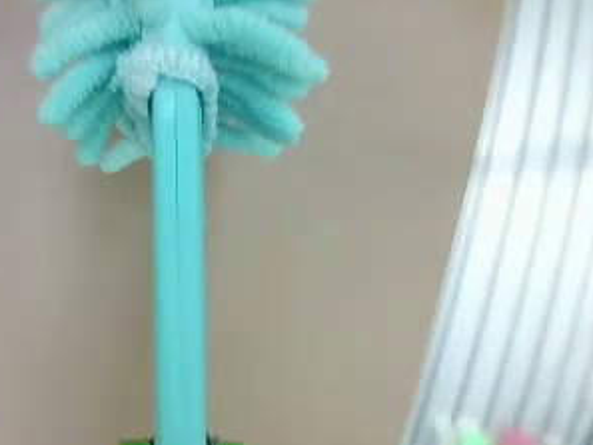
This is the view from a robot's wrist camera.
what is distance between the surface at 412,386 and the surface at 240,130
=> 28.5 cm
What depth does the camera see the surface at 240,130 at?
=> 15.9 cm
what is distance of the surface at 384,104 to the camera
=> 40.2 cm
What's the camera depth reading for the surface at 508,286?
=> 57.8 cm
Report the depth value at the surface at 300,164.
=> 39.1 cm
